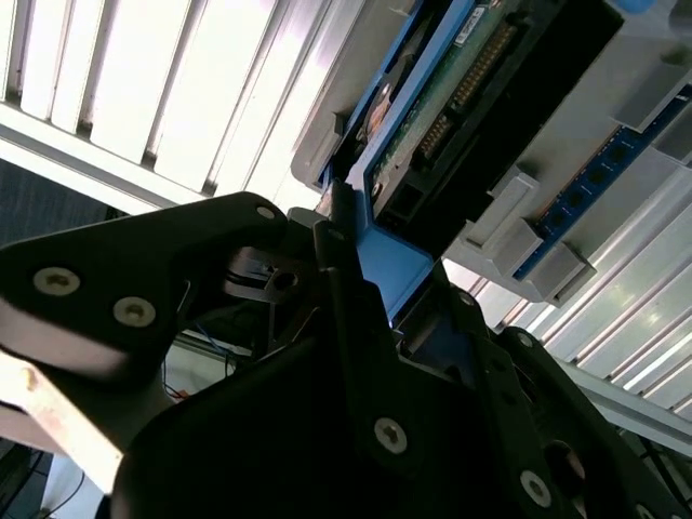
Question: distance camera the spot at (344, 261)
In inches, please.
Answer: 4.1 inches or so.

Question: In the actual world, the spot at (420, 406) is how far from the spot at (620, 321)? In inches, please.
Answer: Around 12.6 inches, point to point.

Question: How far does the camera sit from the spot at (238, 382)? In inches, please.
Answer: Roughly 2.7 inches from the viewpoint.

